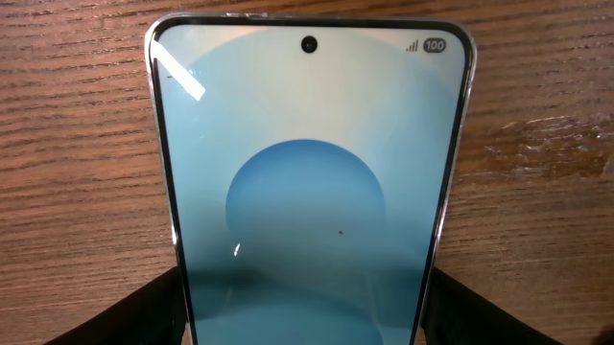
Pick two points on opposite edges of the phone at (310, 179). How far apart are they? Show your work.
Real span ≈ 7.5 cm
Edge pixels: (165, 179), (450, 179)
Apparent span = 450 − 165 = 285 px
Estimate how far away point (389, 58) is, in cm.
6.9
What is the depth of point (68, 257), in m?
0.10
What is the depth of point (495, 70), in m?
0.07
